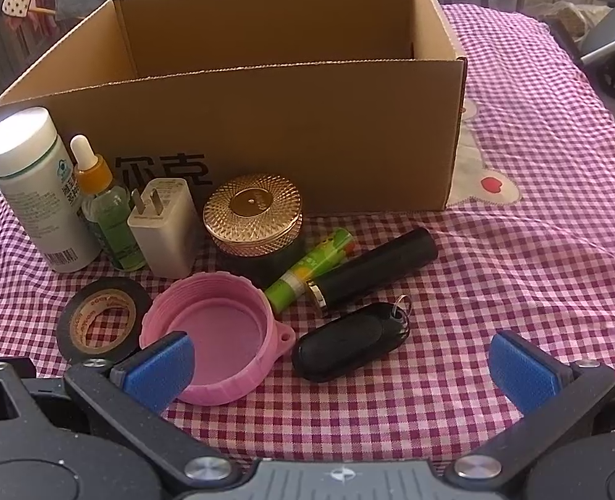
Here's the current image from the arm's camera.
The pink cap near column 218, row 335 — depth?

The depth of the pink cap near column 218, row 335 is 0.242 meters.

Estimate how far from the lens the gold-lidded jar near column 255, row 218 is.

Seen from the camera, the gold-lidded jar near column 255, row 218 lies at a depth of 0.244 meters.

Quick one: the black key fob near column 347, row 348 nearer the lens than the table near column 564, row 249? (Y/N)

Y.

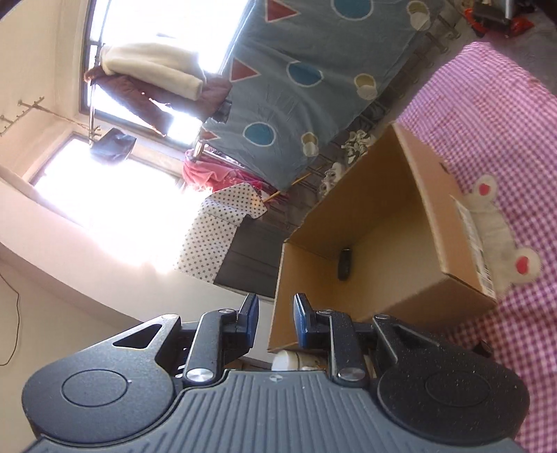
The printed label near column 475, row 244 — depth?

The depth of the printed label near column 475, row 244 is 0.201 meters.

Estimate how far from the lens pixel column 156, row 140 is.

Seen from the camera, pixel column 156, row 140 lies at a depth of 2.105 meters.

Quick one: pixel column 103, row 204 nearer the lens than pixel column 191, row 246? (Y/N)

N.

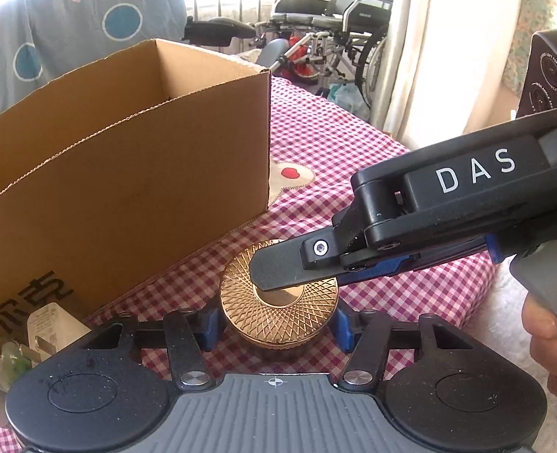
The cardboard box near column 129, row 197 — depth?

The depth of the cardboard box near column 129, row 197 is 0.122 meters.

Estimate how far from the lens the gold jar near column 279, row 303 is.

Seen from the camera, the gold jar near column 279, row 303 lies at a depth of 0.113 meters.

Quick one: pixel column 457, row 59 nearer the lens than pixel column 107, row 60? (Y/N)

N.

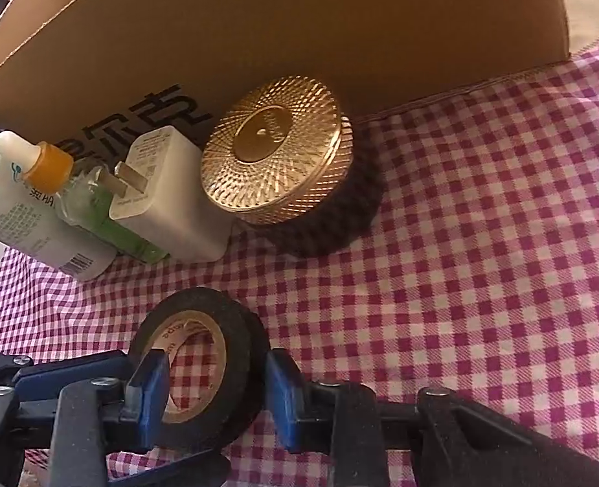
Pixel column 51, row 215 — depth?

The depth of pixel column 51, row 215 is 0.209 meters.

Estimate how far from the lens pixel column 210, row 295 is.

Seen from the camera, pixel column 210, row 295 lies at a depth of 0.167 meters.

